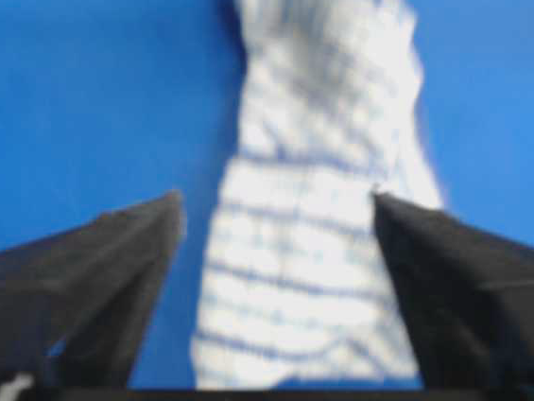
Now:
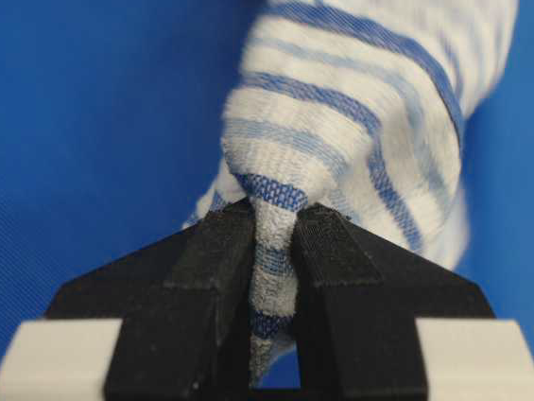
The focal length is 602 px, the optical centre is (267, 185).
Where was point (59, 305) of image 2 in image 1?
on the gripper
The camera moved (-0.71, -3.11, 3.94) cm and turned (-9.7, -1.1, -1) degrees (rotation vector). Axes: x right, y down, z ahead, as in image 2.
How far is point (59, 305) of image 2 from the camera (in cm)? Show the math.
Match in image 1: it moves with the camera, so can't triangulate
Estimated depth: about 8.1 cm
